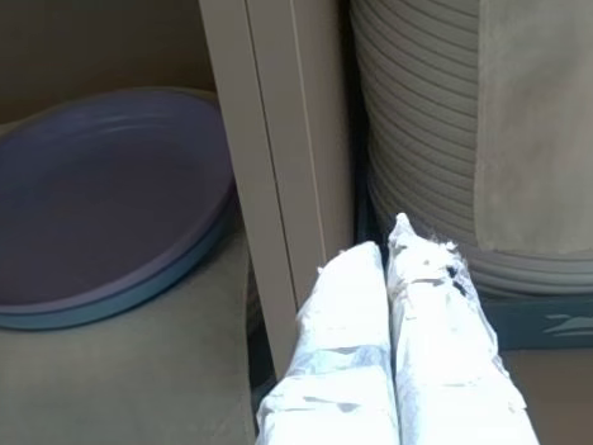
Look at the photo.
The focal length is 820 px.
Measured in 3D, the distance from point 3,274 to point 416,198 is two hundred thirty-two millimetres.
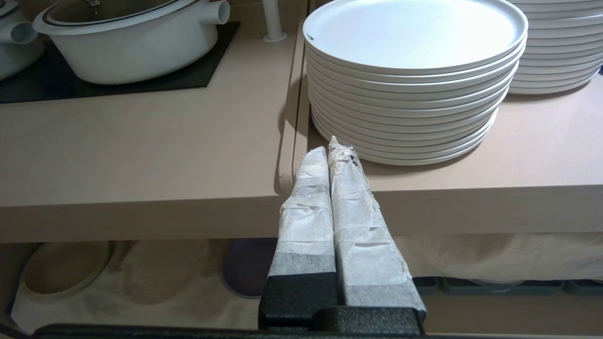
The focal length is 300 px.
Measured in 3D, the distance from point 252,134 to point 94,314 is six hundred fifty-eight millimetres.
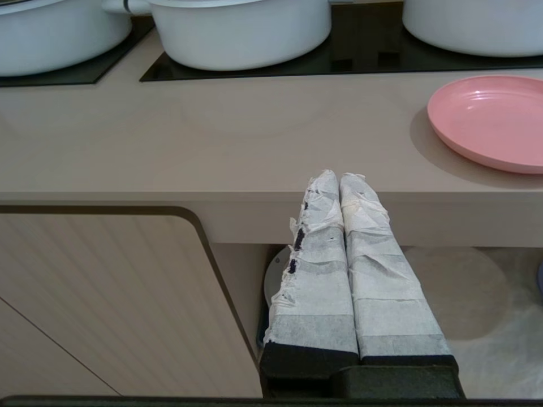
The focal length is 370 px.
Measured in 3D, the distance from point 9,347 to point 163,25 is seven hundred forty-two millimetres.
